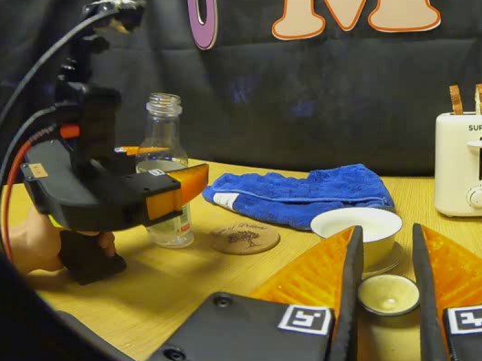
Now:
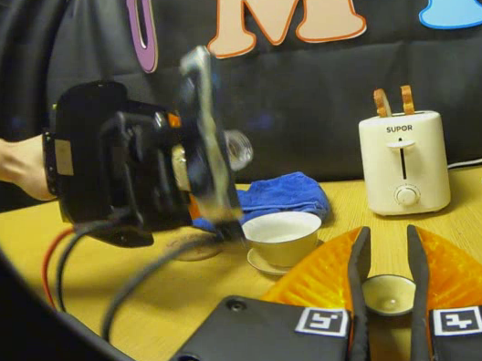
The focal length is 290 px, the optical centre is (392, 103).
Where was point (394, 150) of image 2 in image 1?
[473, 150]
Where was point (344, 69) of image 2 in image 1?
[416, 62]
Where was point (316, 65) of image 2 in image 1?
[386, 55]
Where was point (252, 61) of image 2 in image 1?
[319, 45]
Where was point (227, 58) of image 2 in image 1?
[293, 40]
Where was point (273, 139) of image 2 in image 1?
[336, 128]
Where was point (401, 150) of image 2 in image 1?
[480, 150]
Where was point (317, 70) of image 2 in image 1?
[387, 60]
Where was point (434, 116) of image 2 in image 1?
out of view
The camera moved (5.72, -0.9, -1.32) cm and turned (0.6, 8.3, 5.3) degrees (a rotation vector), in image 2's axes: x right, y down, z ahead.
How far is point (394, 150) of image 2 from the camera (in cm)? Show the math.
In image 1: (473, 150)
Lens distortion: too large to triangulate
Depth by eye ≈ 39.9 cm
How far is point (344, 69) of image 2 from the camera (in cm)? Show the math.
In image 1: (416, 62)
Lens distortion: too large to triangulate
Depth by eye ≈ 61.9 cm
